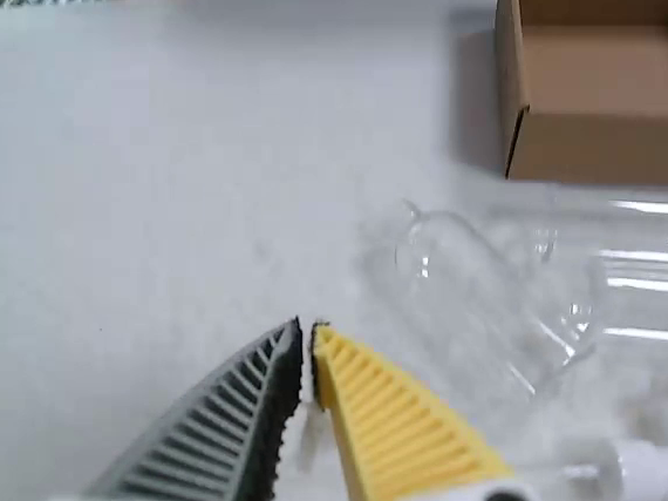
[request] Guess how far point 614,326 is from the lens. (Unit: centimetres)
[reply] Close to 24.9 cm.
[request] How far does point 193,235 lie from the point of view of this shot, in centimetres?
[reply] It's about 28.3 cm away.
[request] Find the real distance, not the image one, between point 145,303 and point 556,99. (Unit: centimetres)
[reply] Just about 26.8 cm.
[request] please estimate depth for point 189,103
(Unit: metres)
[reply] Approximately 0.338 m.
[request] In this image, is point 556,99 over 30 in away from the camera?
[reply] no
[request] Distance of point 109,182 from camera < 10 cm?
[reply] no
